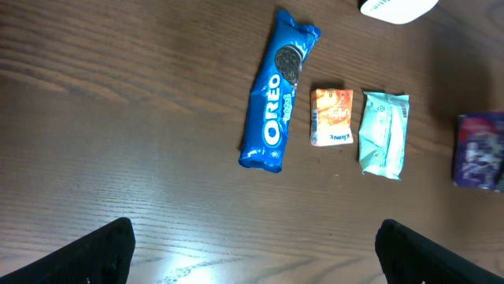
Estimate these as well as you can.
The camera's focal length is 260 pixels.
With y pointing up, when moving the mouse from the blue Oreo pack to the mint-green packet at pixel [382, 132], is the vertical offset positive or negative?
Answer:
Negative
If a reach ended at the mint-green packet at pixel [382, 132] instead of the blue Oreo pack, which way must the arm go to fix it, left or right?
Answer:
Left
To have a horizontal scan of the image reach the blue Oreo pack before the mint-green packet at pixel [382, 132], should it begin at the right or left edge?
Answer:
Left
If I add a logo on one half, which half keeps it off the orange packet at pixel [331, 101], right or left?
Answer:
Left
